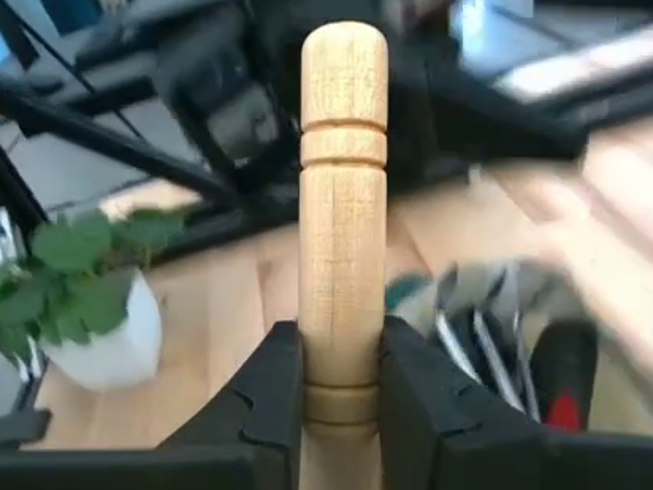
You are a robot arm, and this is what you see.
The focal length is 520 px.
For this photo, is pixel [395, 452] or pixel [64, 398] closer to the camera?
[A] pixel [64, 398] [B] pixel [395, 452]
B
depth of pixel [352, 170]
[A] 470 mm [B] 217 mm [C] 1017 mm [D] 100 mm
D
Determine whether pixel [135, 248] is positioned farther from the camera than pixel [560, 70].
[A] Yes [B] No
B
